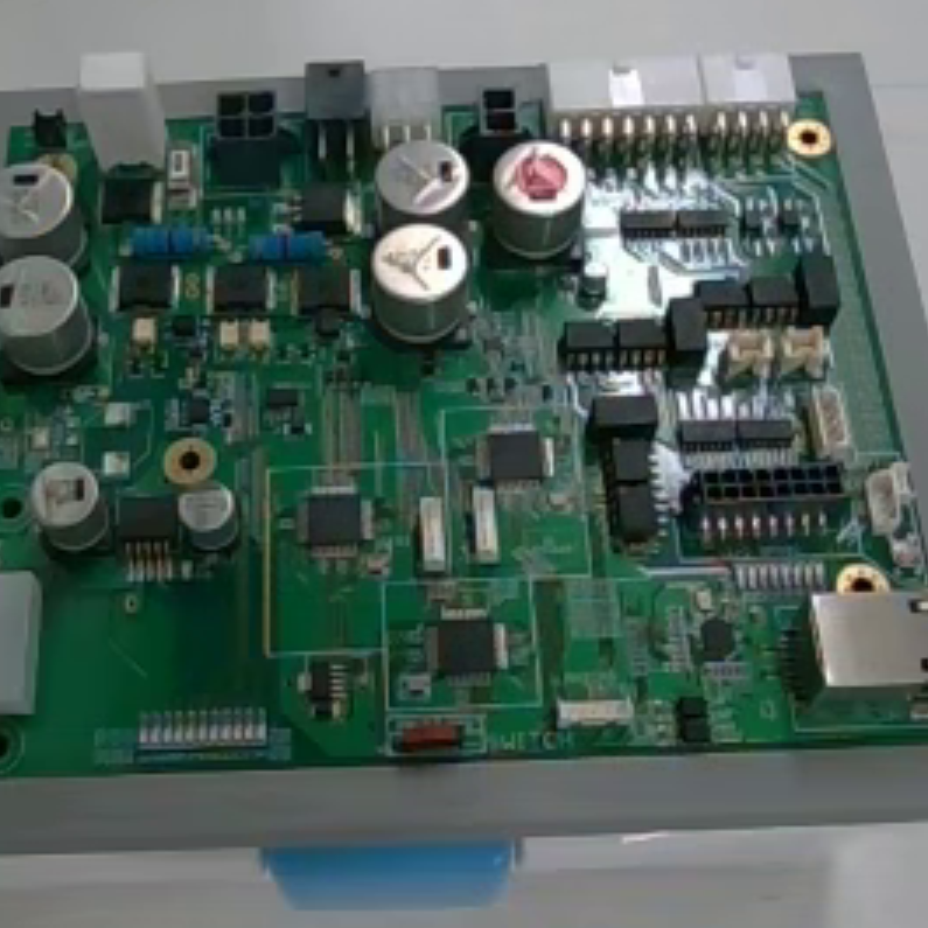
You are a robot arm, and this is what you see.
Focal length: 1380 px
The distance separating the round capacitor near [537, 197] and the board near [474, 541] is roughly 66 millimeters.
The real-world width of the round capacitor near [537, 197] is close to 16 millimeters.
